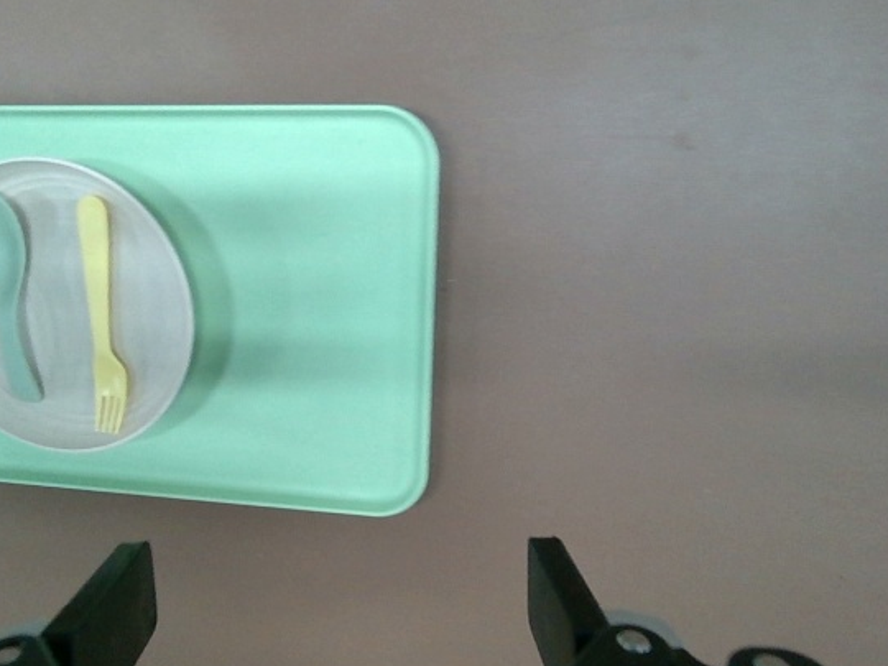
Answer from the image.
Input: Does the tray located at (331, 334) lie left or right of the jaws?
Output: left
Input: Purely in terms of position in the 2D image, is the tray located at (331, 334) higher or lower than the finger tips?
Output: higher
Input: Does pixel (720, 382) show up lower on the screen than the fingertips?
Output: no
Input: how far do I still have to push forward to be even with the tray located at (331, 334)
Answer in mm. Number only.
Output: 256
